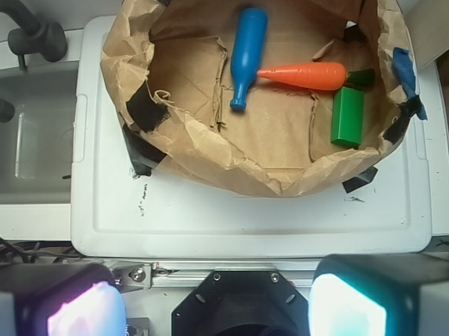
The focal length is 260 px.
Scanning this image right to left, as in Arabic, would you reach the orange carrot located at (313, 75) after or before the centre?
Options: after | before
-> before
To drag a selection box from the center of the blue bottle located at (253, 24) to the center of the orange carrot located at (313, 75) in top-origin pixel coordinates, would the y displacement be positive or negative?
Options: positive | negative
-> positive
